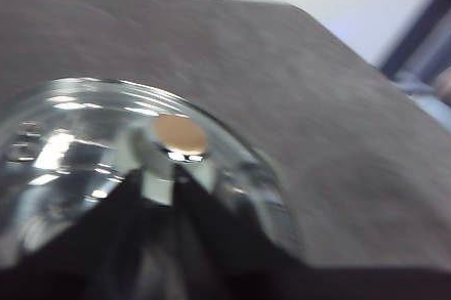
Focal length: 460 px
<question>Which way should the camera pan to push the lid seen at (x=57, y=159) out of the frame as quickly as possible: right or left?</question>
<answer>right</answer>
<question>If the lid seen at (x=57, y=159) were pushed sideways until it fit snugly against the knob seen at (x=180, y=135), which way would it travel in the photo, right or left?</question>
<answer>right</answer>
